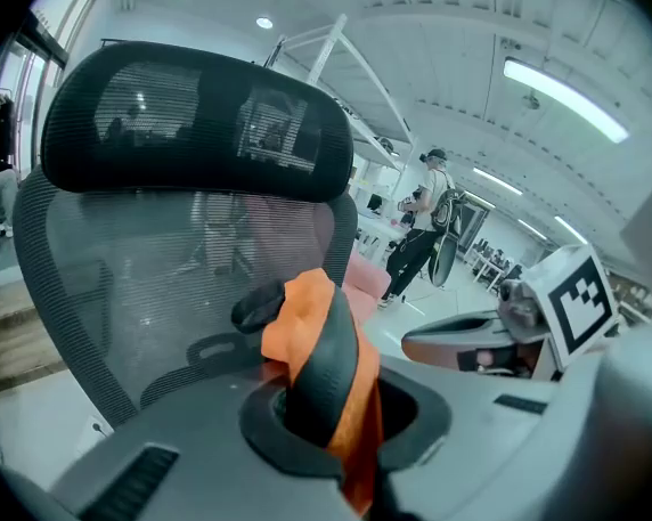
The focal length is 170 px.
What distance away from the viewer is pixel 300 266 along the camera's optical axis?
0.32 metres

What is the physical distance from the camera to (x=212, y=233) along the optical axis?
20.2 centimetres

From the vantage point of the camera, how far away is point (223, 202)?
20.3 centimetres

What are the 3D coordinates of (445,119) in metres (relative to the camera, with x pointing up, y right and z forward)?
(2.364, 1.929, 1.989)

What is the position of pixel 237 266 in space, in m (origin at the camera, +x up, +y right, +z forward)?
(-0.008, -0.128, 0.236)

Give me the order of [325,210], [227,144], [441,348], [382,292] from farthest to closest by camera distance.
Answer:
[382,292] > [325,210] > [227,144] > [441,348]

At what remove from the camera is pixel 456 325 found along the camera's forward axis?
15.0 centimetres

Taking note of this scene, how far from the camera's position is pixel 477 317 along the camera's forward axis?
14.2 cm

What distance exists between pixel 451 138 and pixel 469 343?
435.4 centimetres

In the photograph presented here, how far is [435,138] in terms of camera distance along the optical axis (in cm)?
297.6

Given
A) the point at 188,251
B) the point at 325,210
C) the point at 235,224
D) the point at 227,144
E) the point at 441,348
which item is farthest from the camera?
the point at 325,210

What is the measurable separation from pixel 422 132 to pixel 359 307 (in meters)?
4.17

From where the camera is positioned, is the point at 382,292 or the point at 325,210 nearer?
the point at 325,210

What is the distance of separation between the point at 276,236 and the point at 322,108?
19.4cm

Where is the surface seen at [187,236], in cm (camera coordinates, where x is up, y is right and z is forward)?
(3.0, -17.1, 18.2)

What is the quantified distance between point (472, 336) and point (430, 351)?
0.04 metres

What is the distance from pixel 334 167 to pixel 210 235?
0.615 ft

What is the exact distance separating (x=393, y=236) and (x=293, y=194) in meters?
1.16

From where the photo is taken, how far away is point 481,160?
266.3 centimetres

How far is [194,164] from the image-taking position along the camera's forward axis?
0.15 meters

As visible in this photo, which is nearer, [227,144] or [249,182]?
[227,144]

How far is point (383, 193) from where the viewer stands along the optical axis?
201.6cm

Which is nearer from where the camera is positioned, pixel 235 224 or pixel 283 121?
pixel 283 121
